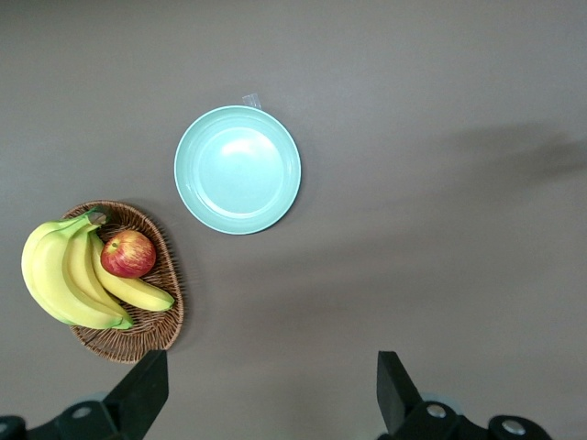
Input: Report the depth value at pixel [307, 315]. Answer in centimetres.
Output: about 60.5 cm
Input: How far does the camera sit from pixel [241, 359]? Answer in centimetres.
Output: about 62.2 cm
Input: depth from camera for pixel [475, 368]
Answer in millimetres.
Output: about 605 mm
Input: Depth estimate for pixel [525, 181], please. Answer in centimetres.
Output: about 55.6 cm
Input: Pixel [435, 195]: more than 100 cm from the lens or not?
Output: no
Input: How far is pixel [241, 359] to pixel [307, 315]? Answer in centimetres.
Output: about 14.3 cm
